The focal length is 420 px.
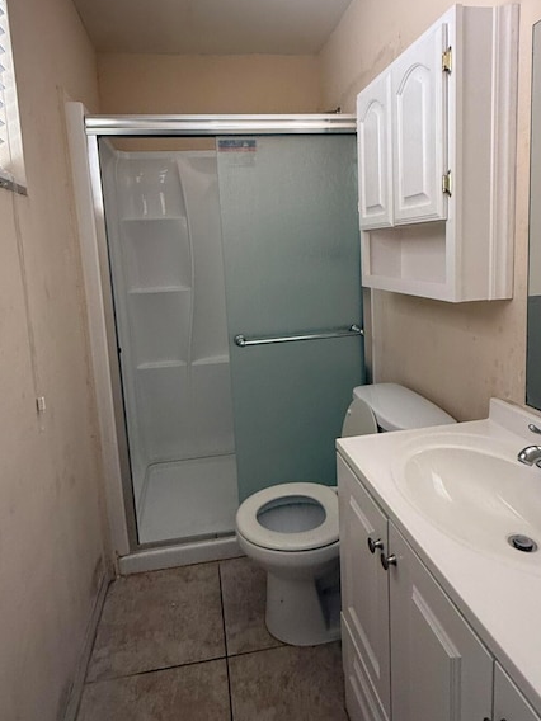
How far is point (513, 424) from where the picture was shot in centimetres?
118

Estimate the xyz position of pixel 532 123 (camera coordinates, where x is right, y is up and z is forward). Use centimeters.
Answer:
(64, 58, 99)

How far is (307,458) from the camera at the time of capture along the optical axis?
2117mm

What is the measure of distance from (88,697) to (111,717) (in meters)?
0.11

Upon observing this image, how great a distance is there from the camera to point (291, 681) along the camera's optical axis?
150 centimetres

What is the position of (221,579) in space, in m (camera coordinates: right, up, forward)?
(-0.21, -0.91, 1.94)

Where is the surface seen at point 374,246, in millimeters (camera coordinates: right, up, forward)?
(405, 459, 1634)

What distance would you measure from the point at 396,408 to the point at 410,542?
2.48ft

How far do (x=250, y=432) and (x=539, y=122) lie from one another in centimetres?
159

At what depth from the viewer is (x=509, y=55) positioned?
38.4 inches

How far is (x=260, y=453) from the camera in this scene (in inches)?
81.8

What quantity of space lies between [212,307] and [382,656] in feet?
6.54

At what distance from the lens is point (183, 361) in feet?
8.82

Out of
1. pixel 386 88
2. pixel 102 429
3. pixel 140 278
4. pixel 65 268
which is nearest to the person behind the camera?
pixel 386 88

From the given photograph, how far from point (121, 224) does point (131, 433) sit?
120 centimetres

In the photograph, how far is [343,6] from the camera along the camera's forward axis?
1.75 metres

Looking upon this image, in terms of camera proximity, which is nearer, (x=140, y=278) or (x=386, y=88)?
(x=386, y=88)

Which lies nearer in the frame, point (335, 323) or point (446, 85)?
point (446, 85)

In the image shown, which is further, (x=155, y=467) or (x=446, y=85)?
(x=155, y=467)

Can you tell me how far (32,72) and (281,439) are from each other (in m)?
1.72

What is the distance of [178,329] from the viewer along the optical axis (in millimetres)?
2658

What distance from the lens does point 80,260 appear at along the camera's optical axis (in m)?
1.66

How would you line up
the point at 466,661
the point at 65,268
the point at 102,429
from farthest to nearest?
the point at 102,429
the point at 65,268
the point at 466,661
